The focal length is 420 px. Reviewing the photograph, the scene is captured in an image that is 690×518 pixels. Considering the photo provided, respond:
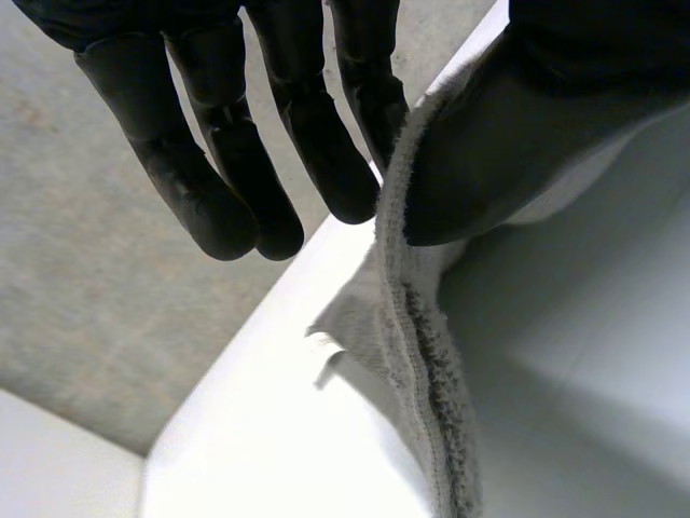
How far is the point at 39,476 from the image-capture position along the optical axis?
0.50m

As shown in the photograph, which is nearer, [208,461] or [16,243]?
[208,461]

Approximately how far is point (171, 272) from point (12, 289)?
0.20 metres

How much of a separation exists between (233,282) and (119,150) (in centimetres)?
25.3

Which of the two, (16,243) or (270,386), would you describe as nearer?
(270,386)

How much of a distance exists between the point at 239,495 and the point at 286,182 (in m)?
0.47

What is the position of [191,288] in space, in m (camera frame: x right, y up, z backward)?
(-0.242, -0.041, -0.661)

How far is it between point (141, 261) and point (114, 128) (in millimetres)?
193

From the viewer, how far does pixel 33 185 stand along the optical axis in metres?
0.57

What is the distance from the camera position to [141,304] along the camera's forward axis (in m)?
0.64

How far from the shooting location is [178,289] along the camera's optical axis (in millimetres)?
654

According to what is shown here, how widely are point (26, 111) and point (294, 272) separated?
0.42m

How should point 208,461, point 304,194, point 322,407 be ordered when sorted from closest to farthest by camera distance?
1. point 322,407
2. point 208,461
3. point 304,194

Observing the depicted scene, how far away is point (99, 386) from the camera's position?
630 mm

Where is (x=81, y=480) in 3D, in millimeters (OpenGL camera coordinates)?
(-336, -277, -532)

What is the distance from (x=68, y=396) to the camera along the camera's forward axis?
24.24 inches

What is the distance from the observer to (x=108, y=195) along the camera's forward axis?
1.979 ft

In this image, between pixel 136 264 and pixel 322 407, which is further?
pixel 136 264

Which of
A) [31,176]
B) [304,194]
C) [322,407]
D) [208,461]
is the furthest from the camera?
[304,194]

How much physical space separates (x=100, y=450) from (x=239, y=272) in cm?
32.3

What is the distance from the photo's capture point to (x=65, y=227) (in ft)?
1.93

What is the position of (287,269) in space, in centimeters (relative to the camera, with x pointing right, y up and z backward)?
(-9.8, -1.1, -70.9)

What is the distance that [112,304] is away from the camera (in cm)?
62.3
